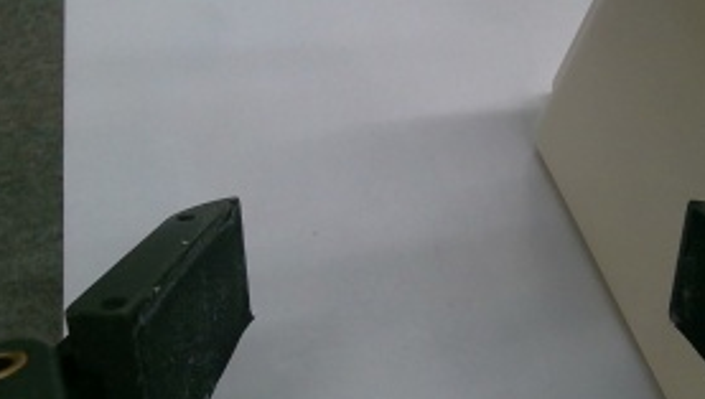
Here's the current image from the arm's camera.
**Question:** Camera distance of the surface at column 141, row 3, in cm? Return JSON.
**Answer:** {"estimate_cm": 18.7}

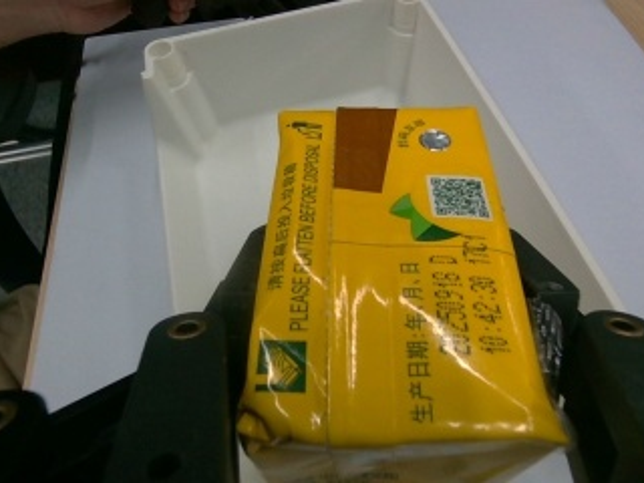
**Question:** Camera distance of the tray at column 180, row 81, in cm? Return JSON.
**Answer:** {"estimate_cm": 30.5}

